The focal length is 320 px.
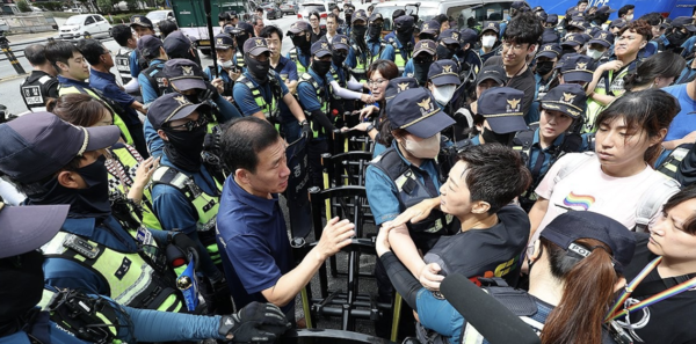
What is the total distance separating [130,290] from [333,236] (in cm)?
99

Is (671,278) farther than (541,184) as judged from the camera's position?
No

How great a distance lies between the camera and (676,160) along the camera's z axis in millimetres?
2199

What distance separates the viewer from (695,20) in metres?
7.94

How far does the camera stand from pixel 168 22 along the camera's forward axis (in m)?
6.95

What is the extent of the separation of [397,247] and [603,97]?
3513 mm

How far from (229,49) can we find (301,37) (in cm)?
128

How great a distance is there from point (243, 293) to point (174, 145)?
1149 millimetres

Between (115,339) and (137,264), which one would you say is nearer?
(115,339)

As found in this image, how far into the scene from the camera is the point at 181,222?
219 cm

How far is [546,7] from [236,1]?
14885 millimetres

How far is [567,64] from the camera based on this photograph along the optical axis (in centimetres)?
380

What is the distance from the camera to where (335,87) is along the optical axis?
16.0 ft

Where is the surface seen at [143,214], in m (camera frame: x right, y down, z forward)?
(-1.43, 0.30, 2.27)

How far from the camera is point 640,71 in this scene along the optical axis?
124 inches

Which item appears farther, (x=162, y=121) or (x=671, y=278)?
(x=162, y=121)

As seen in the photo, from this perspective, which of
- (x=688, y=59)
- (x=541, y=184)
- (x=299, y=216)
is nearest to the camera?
(x=541, y=184)

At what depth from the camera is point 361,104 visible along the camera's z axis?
5684 millimetres

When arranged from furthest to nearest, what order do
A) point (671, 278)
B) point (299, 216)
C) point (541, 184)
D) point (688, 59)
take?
point (688, 59)
point (299, 216)
point (541, 184)
point (671, 278)

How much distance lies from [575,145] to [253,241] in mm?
2512

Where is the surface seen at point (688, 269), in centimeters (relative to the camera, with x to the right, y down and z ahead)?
(147, 42, 140)

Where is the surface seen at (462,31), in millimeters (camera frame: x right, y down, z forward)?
(2400, -2948, 6809)

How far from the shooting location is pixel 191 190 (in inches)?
88.4
